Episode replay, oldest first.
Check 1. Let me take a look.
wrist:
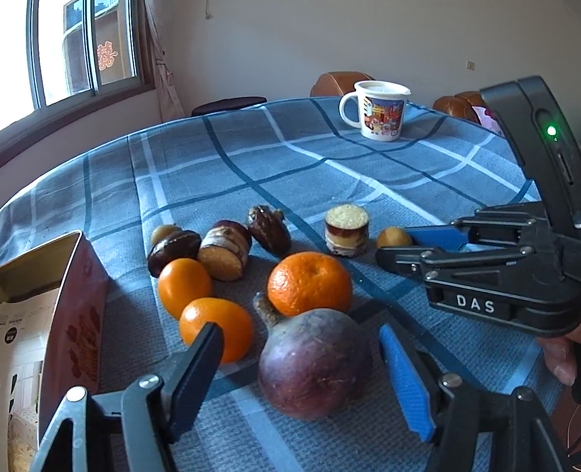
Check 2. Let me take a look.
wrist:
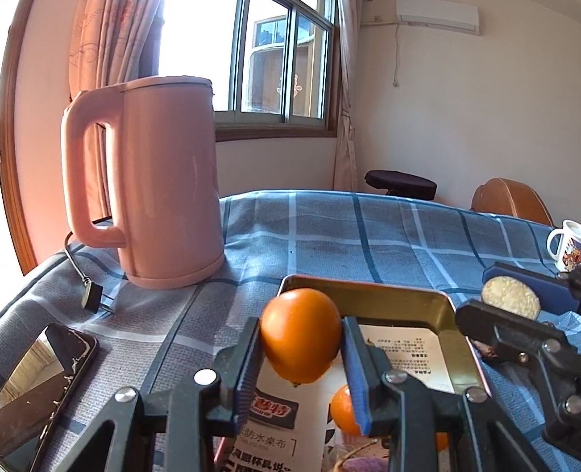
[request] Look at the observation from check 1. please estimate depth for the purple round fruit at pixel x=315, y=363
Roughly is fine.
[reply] 3 inches
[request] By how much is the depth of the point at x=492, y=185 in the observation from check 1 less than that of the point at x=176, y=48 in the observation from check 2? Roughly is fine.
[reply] 25 inches
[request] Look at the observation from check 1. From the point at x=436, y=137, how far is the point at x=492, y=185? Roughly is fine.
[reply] 6 inches
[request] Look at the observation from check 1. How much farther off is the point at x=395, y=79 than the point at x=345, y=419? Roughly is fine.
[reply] 79 inches
